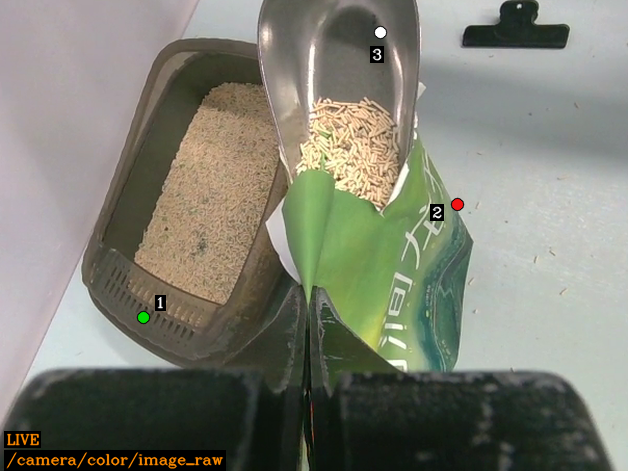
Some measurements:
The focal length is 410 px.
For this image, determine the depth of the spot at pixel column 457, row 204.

41.7 centimetres

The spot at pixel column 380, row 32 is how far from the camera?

20.6 centimetres

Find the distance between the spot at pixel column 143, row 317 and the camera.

44.0 centimetres

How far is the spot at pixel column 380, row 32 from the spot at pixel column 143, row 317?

37.4 centimetres

